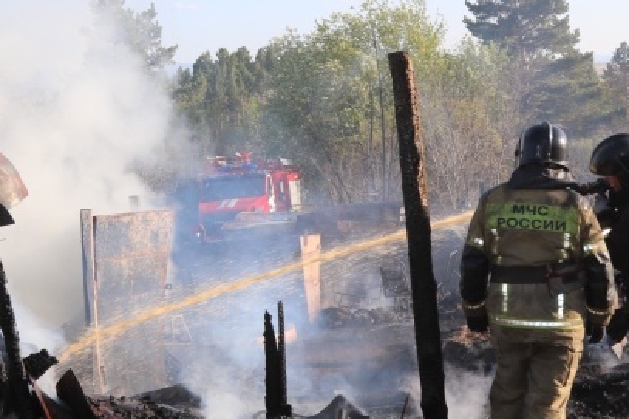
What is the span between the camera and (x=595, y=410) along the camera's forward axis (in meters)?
7.05

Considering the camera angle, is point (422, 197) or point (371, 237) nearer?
point (422, 197)

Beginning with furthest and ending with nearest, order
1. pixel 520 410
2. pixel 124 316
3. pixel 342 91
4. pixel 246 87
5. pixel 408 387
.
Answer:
pixel 246 87, pixel 342 91, pixel 124 316, pixel 408 387, pixel 520 410

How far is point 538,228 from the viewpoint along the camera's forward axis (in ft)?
16.1

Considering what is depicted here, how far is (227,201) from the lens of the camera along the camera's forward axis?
23548 millimetres

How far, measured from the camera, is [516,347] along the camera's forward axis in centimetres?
496

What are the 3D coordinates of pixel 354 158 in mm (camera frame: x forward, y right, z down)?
(39511, 1741, -2226)

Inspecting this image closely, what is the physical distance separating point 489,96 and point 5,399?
116 ft

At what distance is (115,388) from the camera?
1189 centimetres

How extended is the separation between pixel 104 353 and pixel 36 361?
16.9 ft

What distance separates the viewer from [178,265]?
20.0 m

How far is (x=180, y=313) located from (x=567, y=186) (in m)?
9.70

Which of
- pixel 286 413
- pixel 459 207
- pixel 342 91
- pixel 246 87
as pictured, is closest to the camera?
pixel 286 413

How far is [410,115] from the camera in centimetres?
509

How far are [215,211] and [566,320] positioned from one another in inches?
750

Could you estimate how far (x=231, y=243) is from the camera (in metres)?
18.8

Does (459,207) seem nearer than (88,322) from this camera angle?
No

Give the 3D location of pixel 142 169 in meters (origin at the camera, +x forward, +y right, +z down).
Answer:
(35.25, -6.70, -1.57)

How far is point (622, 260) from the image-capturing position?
552 centimetres

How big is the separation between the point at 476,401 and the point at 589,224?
3.75 m

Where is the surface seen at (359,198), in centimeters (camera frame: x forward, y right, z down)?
(3743, 184, -45)

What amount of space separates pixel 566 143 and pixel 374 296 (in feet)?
39.2
